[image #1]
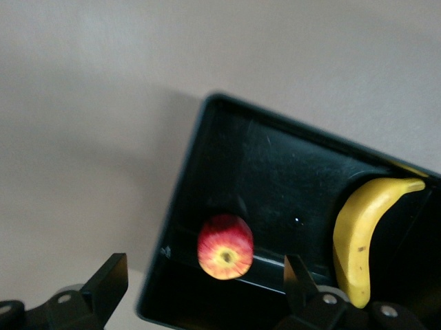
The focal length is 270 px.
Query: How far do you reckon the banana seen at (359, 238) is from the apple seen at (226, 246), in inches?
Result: 6
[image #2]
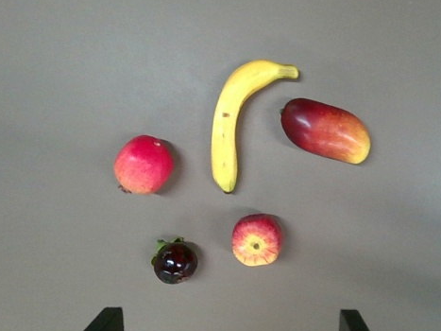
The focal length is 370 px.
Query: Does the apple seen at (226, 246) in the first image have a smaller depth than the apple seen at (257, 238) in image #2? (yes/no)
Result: Yes
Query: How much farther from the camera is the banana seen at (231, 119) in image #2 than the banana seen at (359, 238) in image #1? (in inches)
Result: 7
